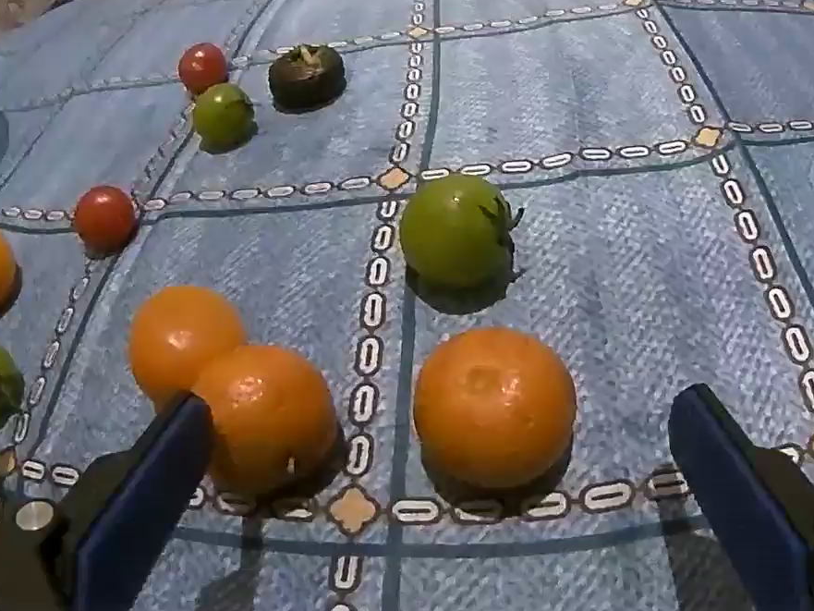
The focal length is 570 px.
[request] Can you estimate how wide the orange seen at (493, 395) actually is? Tell me briefly.
[reply] The orange seen at (493, 395): about 3.6 centimetres.
[request] Find the real distance, not the image one, between the orange seen at (493, 395) and the blue patterned cloth seen at (760, 194). Tell me briefly.
[reply] They're about 12.8 centimetres apart.
